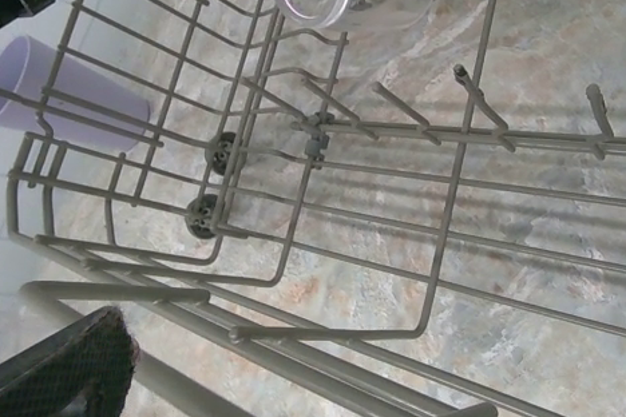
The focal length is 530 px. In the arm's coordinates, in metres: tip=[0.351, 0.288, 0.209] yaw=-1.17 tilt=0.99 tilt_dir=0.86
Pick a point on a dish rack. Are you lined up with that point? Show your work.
Dish rack: at (240, 128)
Going straight down, the gripper lands at: (618, 350)
Error right in the image ≈ -0.249 m
Error up in the image ≈ 0.168 m
Image right, in the arm's axes = (cos(yaw), sin(yaw)) = (cos(-1.17), sin(-1.17)) = (0.390, -0.921)
Image up, in the arm's axes = (-sin(yaw), cos(yaw)) = (0.921, 0.390)
Move = error right × image right + error up × image up = -0.249 × (0.390, -0.921) + 0.168 × (0.921, 0.390) = (0.058, 0.295) m
Target = tip + move = (0.351, 0.288) + (0.058, 0.295) = (0.409, 0.583) m
Length of the move = √(0.058² + 0.295²) = 0.301 m
Lined up (within 0.02 m)? 0.301 ≥ 0.02, so no
